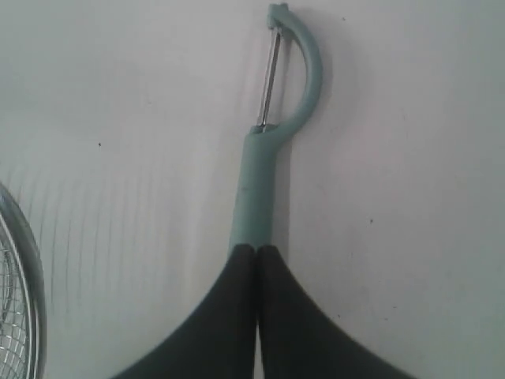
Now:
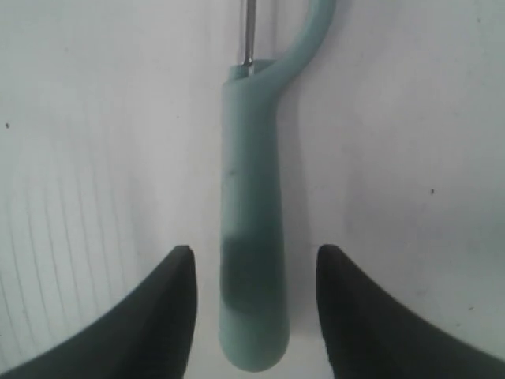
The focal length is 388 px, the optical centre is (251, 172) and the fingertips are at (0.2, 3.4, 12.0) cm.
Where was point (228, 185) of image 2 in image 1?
[241, 197]
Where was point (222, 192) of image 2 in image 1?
[236, 204]
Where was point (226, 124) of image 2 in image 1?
[245, 160]
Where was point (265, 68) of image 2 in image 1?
[273, 129]
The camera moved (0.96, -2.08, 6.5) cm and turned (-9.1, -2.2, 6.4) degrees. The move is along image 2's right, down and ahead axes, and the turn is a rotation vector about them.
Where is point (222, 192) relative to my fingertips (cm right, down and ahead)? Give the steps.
In image 1: (236, 204)
Lens distortion: small
With the camera's turn undone = (236, 204) rotated by (9.1, 2.2, -6.4) degrees = (251, 143)
Parallax in y = 143 − 192 = -49 px
Pixels from centre = 143 − 172 = -29 px
Depth = (focal length × move down − pixels from centre × move ahead) ÷ parallax = (388 × (-2.08) − (-29) × 6.5) ÷ (-49) = (-807.04 − (-188.5)) ÷ (-49) = -618.54 ÷ (-49) = 12.6 cm
Right of the camera = (x − centre x) × depth ÷ focal length = (222 − 251) × 12.6 ÷ 388 = -0.9 cm
Down from the camera = (y − centre y) × depth ÷ focal length = (192 − 172) × 12.6 ÷ 388 = 0.6 cm
Offset = (right, down, depth) − fingertips = (-0.9, 0.6, 12.6) − (0.2, 3.4, 12.0) = (-1.1, -2.8, 0.6) cm
Between the fingers? no
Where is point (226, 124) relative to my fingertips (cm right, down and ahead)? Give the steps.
In image 1: (245, 160)
Lens distortion: small
With the camera's turn undone = (245, 160) rotated by (9.1, 2.2, -6.4) degrees = (255, 98)
Parallax in x = 255 − 226 = 29 px
Pixels from centre = 255 − 251 = 4 px
Depth = (focal length × move right − pixels from centre × move ahead) ÷ parallax = (388 × 0.96 − 4 × 6.5) ÷ 29 = (372.48 − 26) ÷ 29 = 346.48 ÷ 29 = 11.9 cm
Right of the camera = (x − centre x) × depth ÷ focal length = (226 − 251) × 11.9 ÷ 388 = -0.8 cm
Down from the camera = (y − centre y) × depth ÷ focal length = (124 − 172) × 11.9 ÷ 388 = -1.5 cm
Offset = (right, down, depth) − fingertips = (-0.8, -1.5, 11.9) − (0.2, 3.4, 12.0) = (-1.0, -4.9, -0.1) cm
Between the fingers? no
